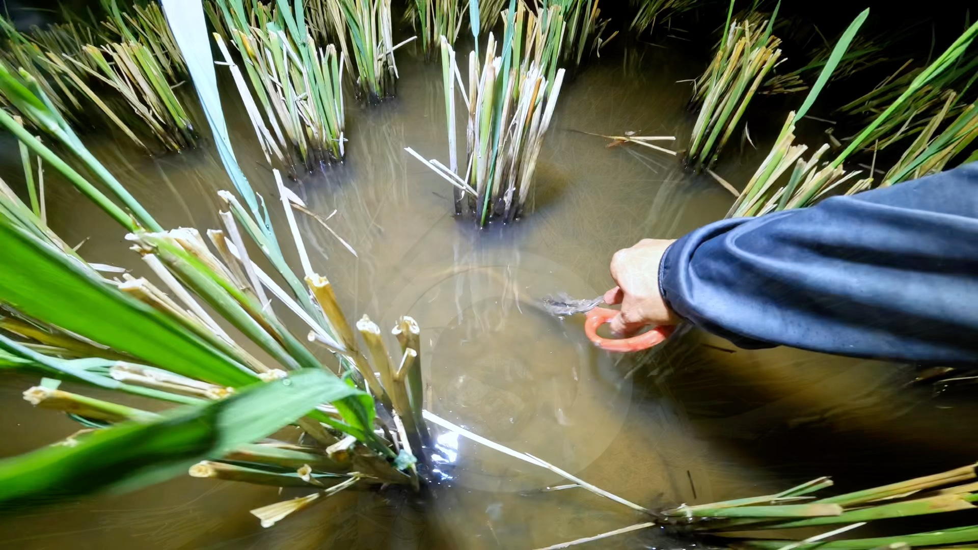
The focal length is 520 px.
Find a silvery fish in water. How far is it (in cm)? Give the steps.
Position in the image: (568, 304)
Opposite edges: (543, 305), (602, 300)
Apparent size = sqrt((602 - 543)^2 + (305 - 300)^2) = 59 px
Actual size ≈ 7.6 cm
Distance = focal length * actual size / apparent size = 520 * 7.6 / 59 = 67.0 cm
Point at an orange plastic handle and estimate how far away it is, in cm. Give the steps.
Position in the image: (624, 341)
Opposite edges: (584, 325), (664, 340)
Apparent size = sqrt((664 - 584)^2 + (340 - 325)^2) = 81 px
Actual size ≈ 8.8 cm
Distance = focal length * actual size / apparent size = 520 * 8.8 / 81 = 56.5 cm
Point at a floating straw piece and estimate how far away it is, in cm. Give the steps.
Position in the image: (529, 459)
Opposite edges: (422, 412), (650, 512)
Apparent size = sqrt((650 - 422)^2 + (512 - 412)^2) = 249 px
Actual size ≈ 23.7 cm
Distance = focal length * actual size / apparent size = 520 * 23.7 / 249 = 49.5 cm
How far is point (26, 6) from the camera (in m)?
0.83
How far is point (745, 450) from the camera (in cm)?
58.3
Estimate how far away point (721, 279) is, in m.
0.46
